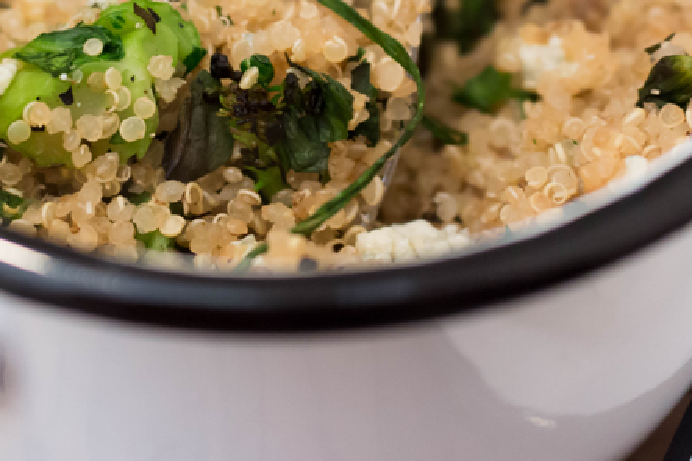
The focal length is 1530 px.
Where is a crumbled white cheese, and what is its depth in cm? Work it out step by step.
Pixel: (411, 243)
Opposite edges: (355, 246), (469, 238)
Size in the image = √((469 − 355)² + (246 − 238)²) = 114 px
True size ≈ 1.3 cm
Distance = focal length × true size ÷ size in the image = 1530 × 1.3 ÷ 114 = 17.4 cm
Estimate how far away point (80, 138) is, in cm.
18.3
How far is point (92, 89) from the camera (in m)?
0.18
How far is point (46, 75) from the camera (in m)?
0.19
